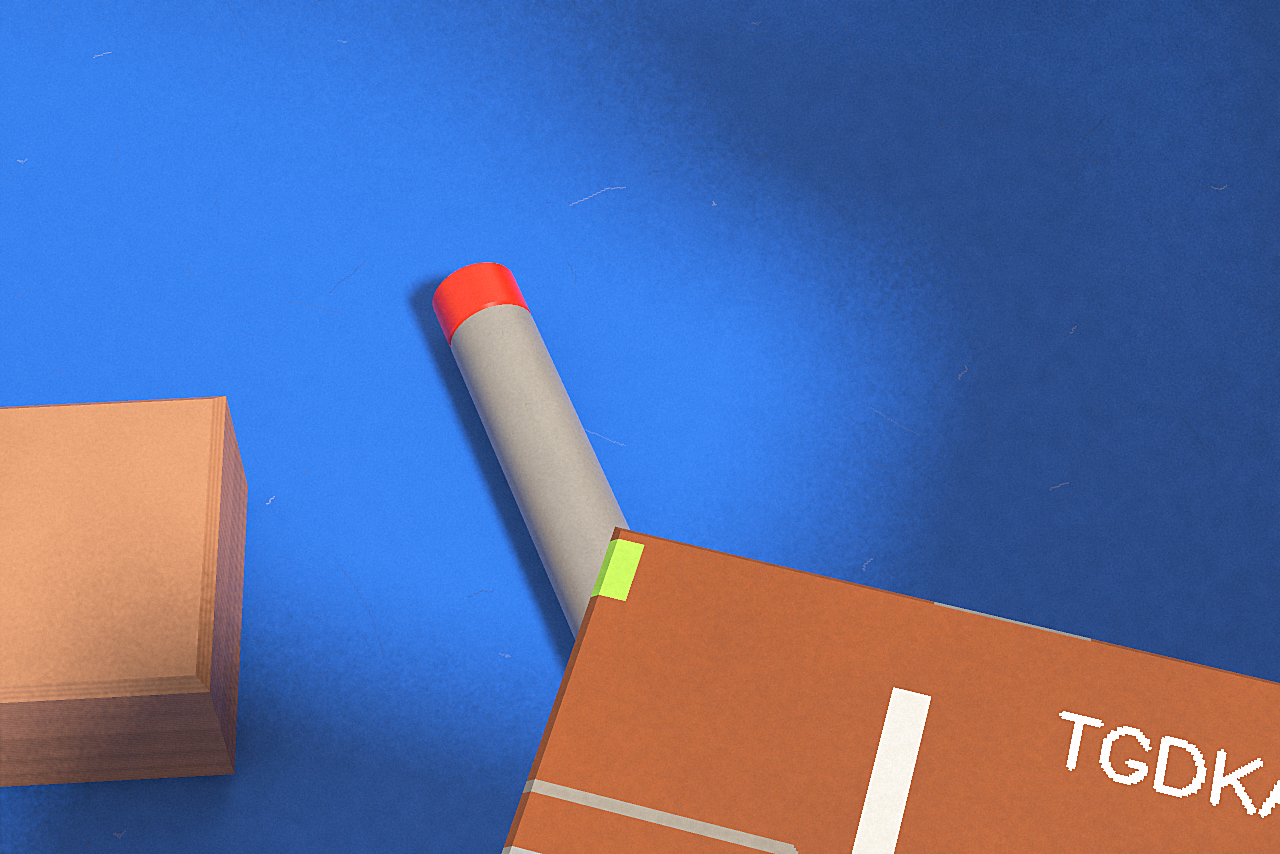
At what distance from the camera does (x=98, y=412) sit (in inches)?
15.51

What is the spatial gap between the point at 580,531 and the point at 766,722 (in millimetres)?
195

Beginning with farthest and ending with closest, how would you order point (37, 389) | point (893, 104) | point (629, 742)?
point (893, 104) > point (37, 389) > point (629, 742)

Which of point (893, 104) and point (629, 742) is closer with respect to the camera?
point (629, 742)

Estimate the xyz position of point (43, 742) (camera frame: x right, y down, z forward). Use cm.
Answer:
(-9.6, 5.1, 37.4)

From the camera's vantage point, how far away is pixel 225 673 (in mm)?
382

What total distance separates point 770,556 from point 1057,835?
0.217m

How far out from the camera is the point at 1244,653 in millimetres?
402

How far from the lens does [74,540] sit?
379 millimetres

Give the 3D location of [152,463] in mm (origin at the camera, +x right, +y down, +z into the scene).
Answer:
(-81, 6, 388)

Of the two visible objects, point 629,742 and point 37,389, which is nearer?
point 629,742

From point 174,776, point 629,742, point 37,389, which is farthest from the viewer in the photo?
point 37,389

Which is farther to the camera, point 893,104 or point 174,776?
point 893,104

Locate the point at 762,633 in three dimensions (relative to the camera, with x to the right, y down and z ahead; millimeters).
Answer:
(11, 19, 209)

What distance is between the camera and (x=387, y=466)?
42.5 centimetres

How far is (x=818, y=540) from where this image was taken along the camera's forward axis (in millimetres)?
416

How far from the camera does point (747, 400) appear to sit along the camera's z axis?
434 millimetres

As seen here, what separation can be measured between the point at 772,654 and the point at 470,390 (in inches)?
8.75

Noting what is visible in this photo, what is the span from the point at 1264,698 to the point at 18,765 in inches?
9.29

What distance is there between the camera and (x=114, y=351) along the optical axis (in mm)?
441

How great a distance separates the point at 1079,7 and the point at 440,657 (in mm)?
204

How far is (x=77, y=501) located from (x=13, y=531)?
1.1 cm

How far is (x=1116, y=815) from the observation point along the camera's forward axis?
199mm
